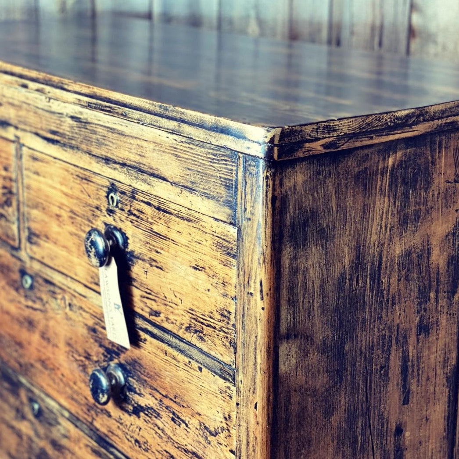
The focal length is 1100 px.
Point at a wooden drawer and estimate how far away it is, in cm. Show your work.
Pixel: (155, 253)
Edge pixels: (24, 177), (233, 312)
Size in the image = √((233 − 24)² + (312 − 177)²) = 249 px
Real size ≈ 24.2 cm
Distance = focal length × real size / size in the image = 1100 × 24.2 / 249 = 106.9 cm
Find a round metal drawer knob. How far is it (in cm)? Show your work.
Pixel: (107, 384)
Edge pixels: (94, 400), (120, 367)
Size in the image = √((120 − 94)² + (400 − 367)²) = 42 px
Real size ≈ 4.4 cm
Distance = focal length × real size / size in the image = 1100 × 4.4 / 42 = 115.2 cm
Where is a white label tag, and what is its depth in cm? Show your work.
Pixel: (113, 304)
Edge pixels: (110, 256), (120, 345)
Size in the image = √((120 − 110)² + (345 − 256)²) = 90 px
Real size ≈ 9.0 cm
Distance = focal length × real size / size in the image = 1100 × 9.0 / 90 = 110.0 cm
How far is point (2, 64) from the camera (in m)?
1.23
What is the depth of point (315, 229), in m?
0.96
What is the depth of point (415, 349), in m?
1.07
